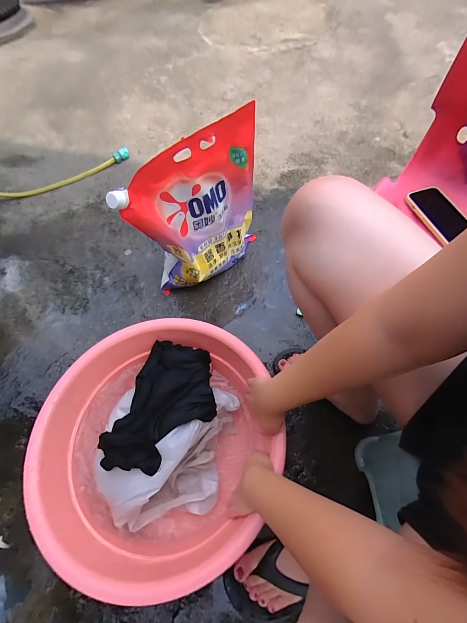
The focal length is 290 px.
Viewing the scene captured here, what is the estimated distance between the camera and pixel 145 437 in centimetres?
52.1

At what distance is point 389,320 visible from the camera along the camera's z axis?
289 millimetres

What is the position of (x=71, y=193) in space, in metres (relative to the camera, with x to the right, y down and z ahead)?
(-0.521, -0.379, 0.934)

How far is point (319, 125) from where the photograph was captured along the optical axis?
1093 millimetres

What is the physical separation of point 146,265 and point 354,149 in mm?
848

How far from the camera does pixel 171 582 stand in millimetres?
417

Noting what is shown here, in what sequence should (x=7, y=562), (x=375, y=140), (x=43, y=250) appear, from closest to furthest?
1. (x=7, y=562)
2. (x=43, y=250)
3. (x=375, y=140)

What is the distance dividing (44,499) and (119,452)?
143 millimetres

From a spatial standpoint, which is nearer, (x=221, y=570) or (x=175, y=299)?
(x=221, y=570)

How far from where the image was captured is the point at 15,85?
1.16 meters

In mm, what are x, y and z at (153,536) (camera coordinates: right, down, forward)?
(-145, 408, 527)

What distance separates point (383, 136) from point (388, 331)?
1045mm

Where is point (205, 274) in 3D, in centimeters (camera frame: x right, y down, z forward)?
(-7.5, -9.8, 76.5)

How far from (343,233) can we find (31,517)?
633mm

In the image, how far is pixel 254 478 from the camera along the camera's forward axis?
41.2 centimetres

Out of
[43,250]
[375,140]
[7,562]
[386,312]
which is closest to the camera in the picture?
[386,312]

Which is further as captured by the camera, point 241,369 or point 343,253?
point 241,369

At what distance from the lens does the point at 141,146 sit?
101.8 cm

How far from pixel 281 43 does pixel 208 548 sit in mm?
1881

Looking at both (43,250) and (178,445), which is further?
(43,250)

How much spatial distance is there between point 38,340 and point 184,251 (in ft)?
1.44

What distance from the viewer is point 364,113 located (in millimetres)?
1151

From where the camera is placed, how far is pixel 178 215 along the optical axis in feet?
2.09
